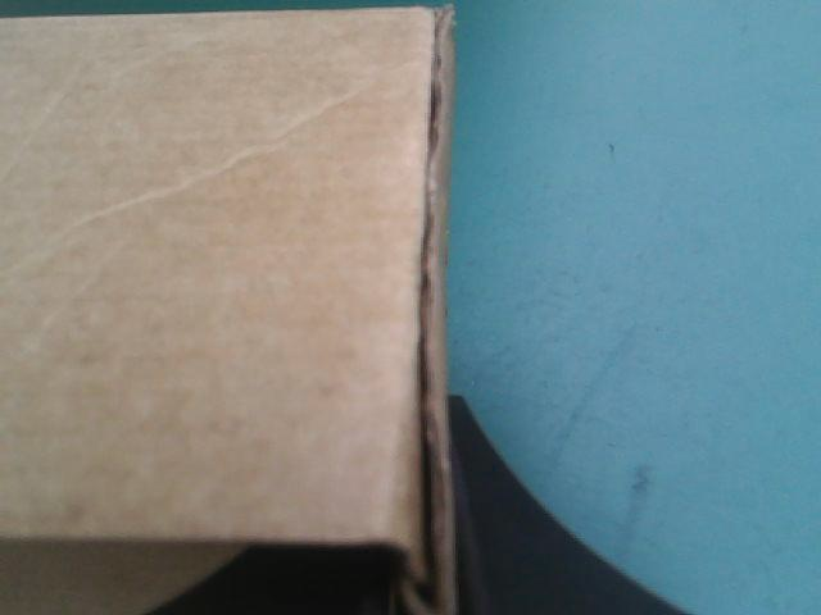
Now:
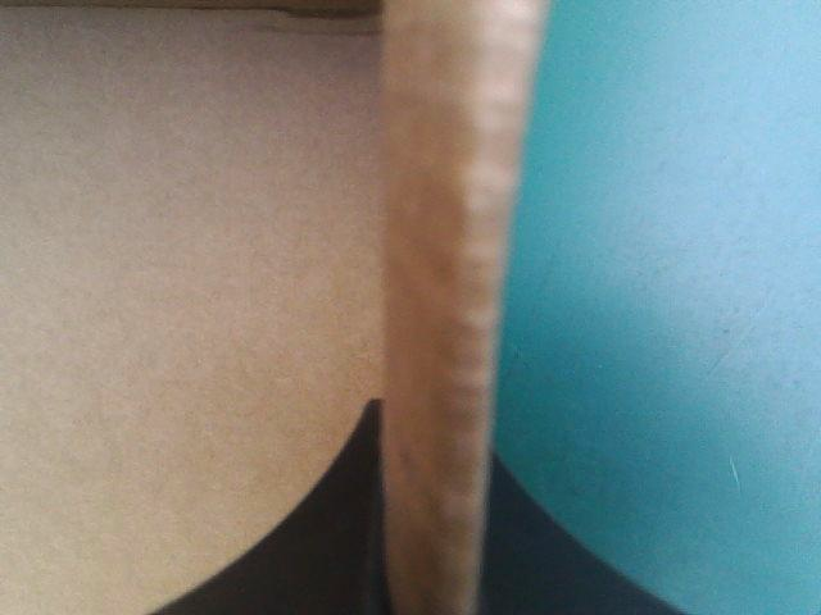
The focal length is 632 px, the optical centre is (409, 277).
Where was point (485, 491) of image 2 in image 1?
on the gripper
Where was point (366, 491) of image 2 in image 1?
on the gripper
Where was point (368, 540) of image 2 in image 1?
on the gripper
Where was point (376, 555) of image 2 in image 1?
on the gripper
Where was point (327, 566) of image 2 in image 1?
on the gripper
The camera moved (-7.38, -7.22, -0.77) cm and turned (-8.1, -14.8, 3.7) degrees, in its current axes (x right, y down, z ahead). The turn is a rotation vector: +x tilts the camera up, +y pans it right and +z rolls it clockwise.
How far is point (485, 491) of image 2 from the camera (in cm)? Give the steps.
In image 1: it moves with the camera, so can't triangulate
Estimated depth ~ 8.6 cm
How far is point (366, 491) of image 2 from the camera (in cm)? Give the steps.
In image 1: it moves with the camera, so can't triangulate
Estimated depth ~ 8.5 cm
